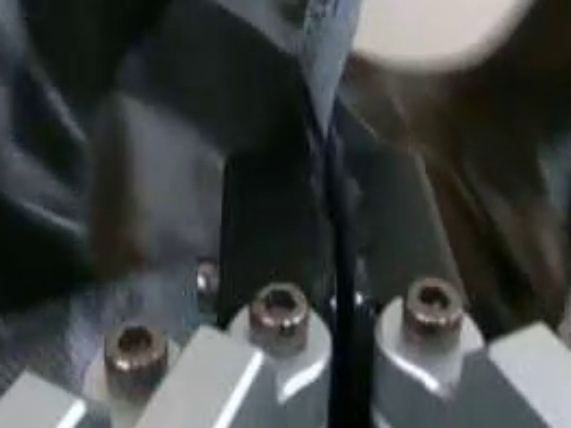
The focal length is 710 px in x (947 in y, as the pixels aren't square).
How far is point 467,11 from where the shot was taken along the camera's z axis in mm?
651

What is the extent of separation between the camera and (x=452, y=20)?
0.65 m

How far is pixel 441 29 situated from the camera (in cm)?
65.1

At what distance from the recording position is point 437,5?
0.63m
